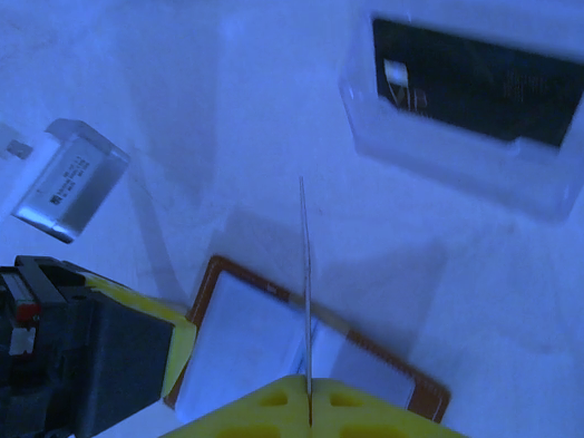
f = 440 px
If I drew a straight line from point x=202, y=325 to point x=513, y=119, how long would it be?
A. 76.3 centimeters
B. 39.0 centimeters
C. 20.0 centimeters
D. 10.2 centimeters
C
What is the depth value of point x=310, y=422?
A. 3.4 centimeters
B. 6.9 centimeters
B
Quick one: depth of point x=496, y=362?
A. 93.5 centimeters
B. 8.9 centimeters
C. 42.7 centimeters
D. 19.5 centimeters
D
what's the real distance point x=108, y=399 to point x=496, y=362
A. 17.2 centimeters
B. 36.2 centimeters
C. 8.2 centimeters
A
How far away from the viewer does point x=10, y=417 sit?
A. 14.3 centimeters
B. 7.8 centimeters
A
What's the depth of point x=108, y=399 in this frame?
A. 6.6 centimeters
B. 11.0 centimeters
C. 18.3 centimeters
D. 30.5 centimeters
C
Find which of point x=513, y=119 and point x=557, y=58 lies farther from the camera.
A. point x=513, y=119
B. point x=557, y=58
A
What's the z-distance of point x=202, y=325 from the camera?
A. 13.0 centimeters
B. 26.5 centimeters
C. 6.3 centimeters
B
